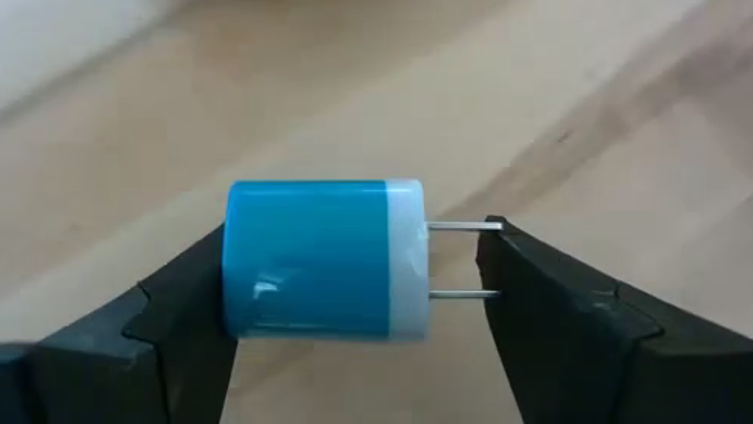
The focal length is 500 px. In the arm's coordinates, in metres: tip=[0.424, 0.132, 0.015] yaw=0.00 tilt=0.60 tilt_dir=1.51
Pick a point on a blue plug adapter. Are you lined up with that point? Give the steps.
Blue plug adapter: pixel (322, 254)
Going straight down, the gripper lands at: (364, 239)
Error right in the picture ≈ -0.011 m
Error up in the picture ≈ -0.005 m
Picture right, in the arm's axes = (cos(yaw), sin(yaw)) = (cos(0.00), sin(0.00)) = (1.000, 0.000)
Picture up, in the arm's axes = (-sin(yaw), cos(yaw)) = (0.000, 1.000)
Move = error right * picture right + error up * picture up = -0.011 * (1.000, 0.000) + (-0.005) * (0.000, 1.000) = (-0.011, -0.005) m
Target = tip + move = (0.424, 0.132) + (-0.011, -0.005) = (0.413, 0.127) m
Distance to move = sqrt((-0.011)^2 + (-0.005)^2) = 0.012 m
Lined up (within 0.02 m)? 0.012 < 0.02, so yes
